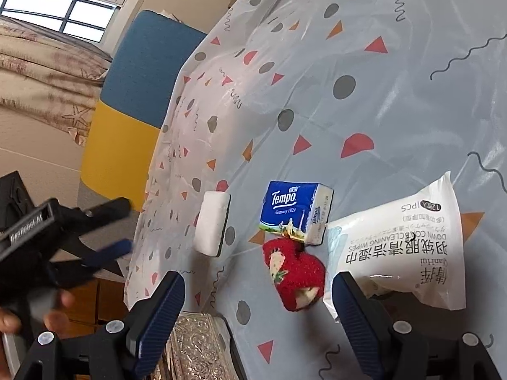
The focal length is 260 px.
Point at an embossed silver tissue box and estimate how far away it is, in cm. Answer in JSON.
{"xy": [200, 377], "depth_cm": 22.8}
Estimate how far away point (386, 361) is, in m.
0.061
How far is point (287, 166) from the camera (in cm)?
30.5
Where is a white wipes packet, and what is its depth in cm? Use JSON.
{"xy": [406, 243], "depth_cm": 13.6}
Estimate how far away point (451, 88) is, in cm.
14.7
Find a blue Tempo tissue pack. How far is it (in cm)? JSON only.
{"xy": [297, 212], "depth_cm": 23.4}
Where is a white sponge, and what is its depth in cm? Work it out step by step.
Position in the image: (214, 223)
Endpoints: (205, 254), (217, 191)
Size in pixels = sqrt((217 - 205)**2 + (254 - 191)**2) = 64 px
True size ~ 10.9 cm
Distance from the camera = focal length * true size / size in pixels = 260 * 10.9 / 64 = 44.3 cm
